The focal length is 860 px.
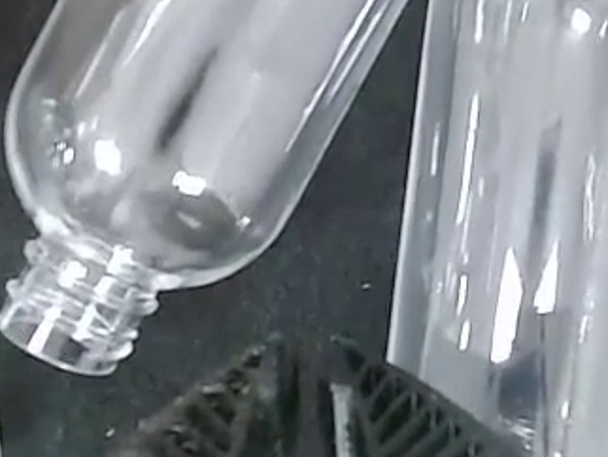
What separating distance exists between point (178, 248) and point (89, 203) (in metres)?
0.01

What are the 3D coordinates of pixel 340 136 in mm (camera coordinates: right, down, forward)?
(6, -16, 147)

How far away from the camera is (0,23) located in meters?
0.14

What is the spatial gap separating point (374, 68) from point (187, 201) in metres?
0.05

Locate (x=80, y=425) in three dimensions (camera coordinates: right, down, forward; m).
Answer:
(-0.038, 0.033, 0.147)

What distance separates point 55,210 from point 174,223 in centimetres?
1.5

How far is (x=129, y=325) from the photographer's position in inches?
4.74

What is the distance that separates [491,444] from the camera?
0.349 ft

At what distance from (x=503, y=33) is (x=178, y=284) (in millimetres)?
60

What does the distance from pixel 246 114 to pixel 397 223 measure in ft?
0.14

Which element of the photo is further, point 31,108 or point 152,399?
point 152,399

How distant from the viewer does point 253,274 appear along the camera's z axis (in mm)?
147

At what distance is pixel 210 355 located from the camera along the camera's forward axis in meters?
0.15

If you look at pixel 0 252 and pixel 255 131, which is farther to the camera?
pixel 0 252

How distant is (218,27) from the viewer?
0.375 feet

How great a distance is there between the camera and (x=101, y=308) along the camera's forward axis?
117 mm

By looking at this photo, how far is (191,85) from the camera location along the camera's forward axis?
4.50 inches

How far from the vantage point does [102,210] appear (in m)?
0.12

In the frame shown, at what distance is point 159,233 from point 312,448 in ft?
0.18

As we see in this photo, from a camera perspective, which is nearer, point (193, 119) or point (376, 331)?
point (193, 119)

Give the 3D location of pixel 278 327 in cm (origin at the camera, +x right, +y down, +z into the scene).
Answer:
(-0.4, 1.7, 14.8)
